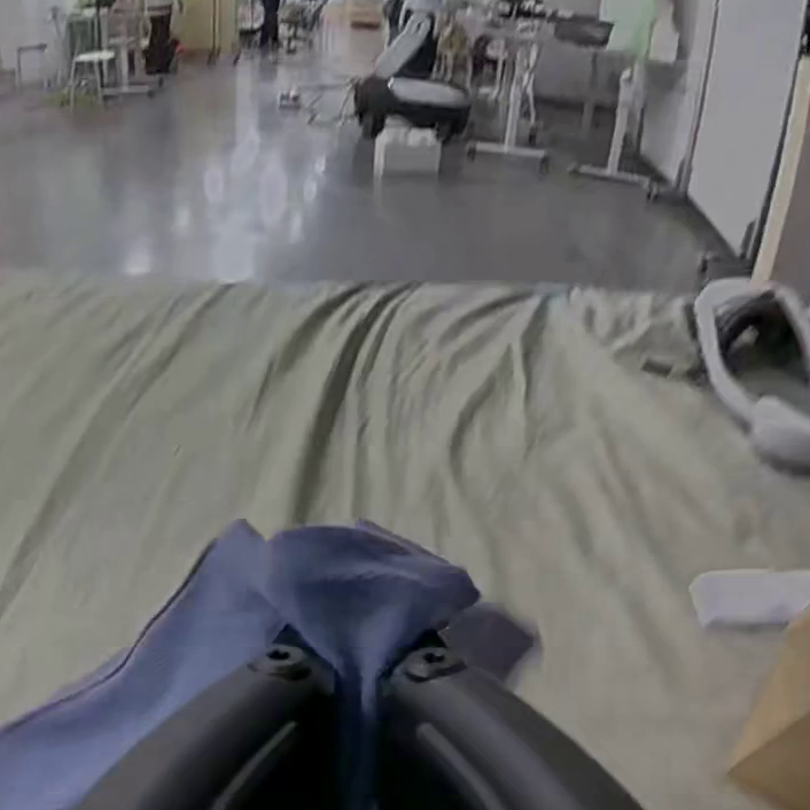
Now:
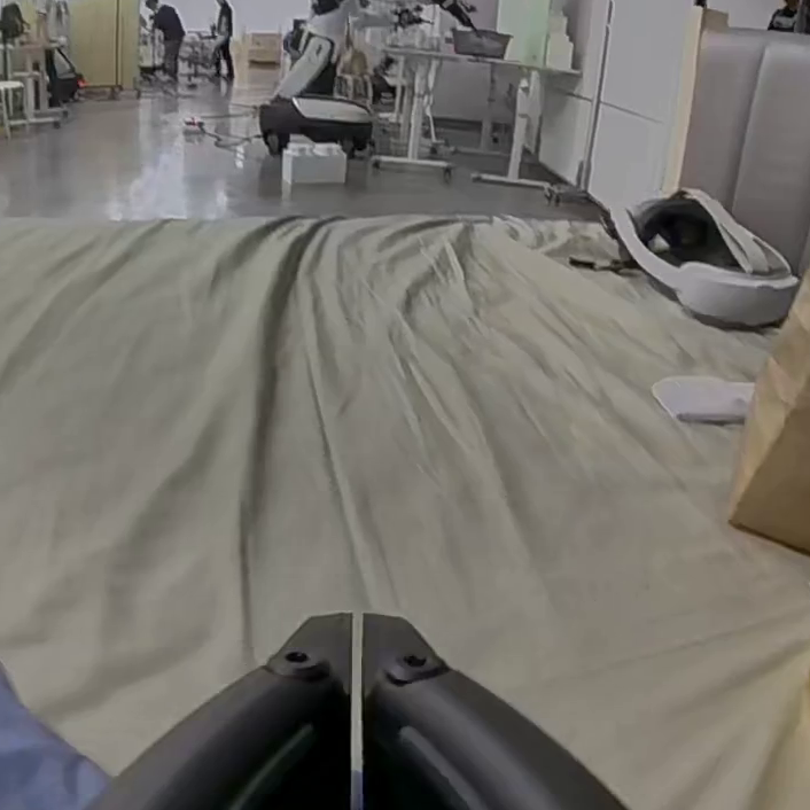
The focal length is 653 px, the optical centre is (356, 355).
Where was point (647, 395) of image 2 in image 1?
[684, 595]
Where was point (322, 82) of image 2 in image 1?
[421, 59]
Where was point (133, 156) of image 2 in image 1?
[227, 130]
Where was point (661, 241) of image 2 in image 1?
[746, 337]
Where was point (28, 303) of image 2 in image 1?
[73, 410]
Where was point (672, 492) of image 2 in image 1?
[675, 726]
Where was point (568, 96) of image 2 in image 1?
[672, 88]
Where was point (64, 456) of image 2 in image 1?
[91, 635]
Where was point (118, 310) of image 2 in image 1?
[160, 430]
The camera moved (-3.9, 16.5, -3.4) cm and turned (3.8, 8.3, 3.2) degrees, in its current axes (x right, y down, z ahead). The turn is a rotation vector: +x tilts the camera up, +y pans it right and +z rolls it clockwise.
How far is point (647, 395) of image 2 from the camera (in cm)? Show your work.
Same point in image 1: (684, 595)
Lens distortion: too large to triangulate
Depth by eye: about 50.8 cm
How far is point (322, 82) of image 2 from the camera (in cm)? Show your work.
Same point in image 1: (421, 59)
Lens distortion: too large to triangulate
Depth by eye: about 398.3 cm
